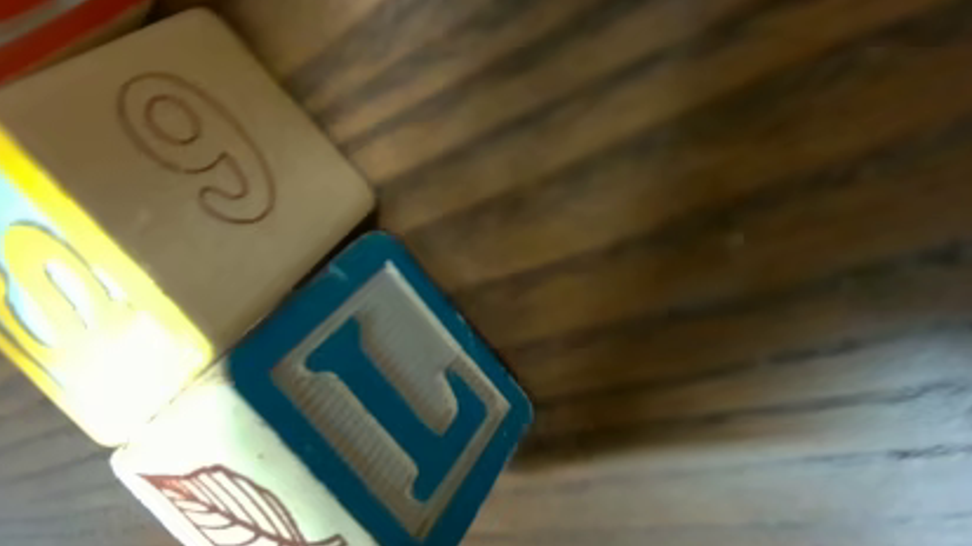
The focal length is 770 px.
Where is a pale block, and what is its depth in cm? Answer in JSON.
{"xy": [147, 194], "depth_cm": 7.0}
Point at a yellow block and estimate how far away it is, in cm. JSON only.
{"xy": [15, 252], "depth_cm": 7.2}
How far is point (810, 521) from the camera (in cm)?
8.9
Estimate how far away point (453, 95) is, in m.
0.077
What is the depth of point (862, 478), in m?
0.082
